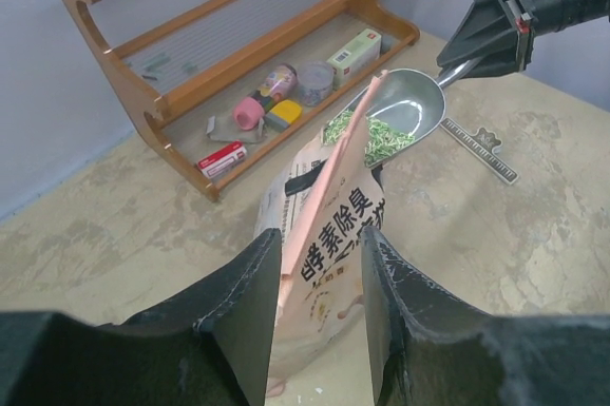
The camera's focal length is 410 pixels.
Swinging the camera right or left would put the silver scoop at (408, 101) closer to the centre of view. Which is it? Right
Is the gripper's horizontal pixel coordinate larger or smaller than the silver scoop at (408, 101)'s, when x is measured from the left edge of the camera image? Smaller
